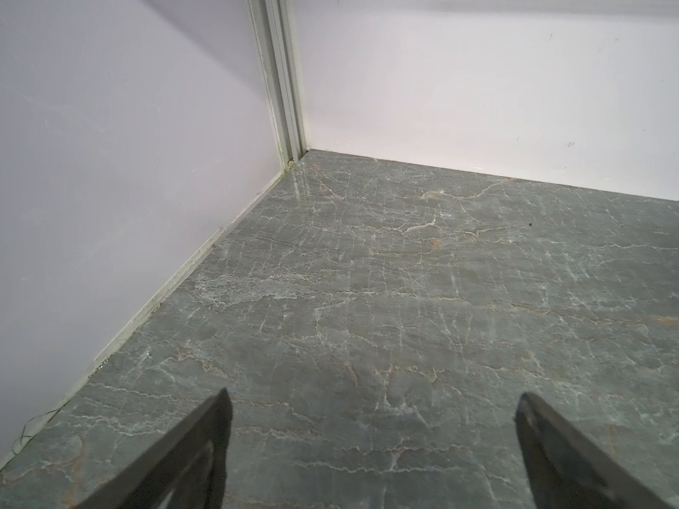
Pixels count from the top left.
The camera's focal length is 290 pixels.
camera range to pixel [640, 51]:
27 cm
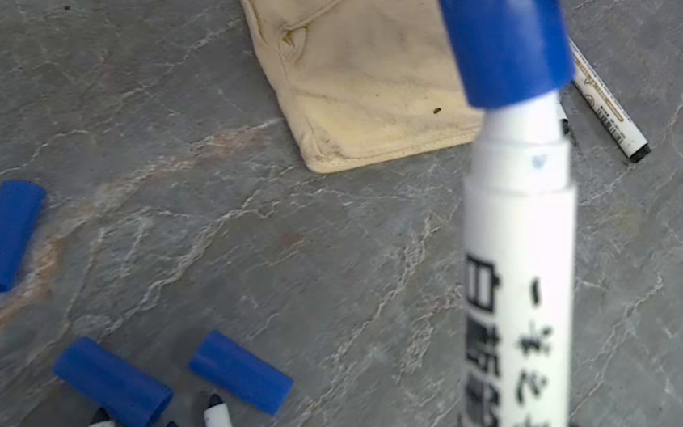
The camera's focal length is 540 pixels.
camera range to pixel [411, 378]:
23 cm
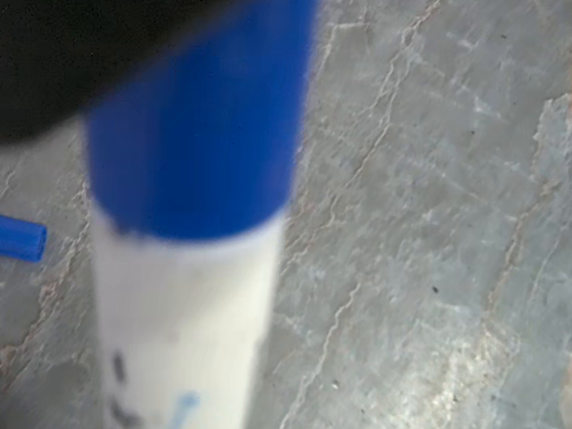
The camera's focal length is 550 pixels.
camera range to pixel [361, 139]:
23 cm
